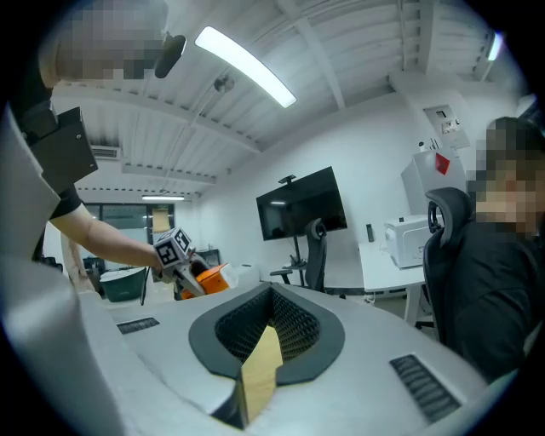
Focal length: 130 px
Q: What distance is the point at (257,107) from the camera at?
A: 7.4 ft.
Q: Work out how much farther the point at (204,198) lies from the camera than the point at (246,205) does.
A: 5.8 ft.
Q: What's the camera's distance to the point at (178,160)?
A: 11.2 ft.
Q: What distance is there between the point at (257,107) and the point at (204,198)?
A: 15.1 ft.
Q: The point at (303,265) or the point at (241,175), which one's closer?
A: The point at (303,265).
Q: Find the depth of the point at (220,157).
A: 12.4 ft.
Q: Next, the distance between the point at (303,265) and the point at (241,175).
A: 10.7 ft.
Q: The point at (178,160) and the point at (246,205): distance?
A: 8.8 ft.
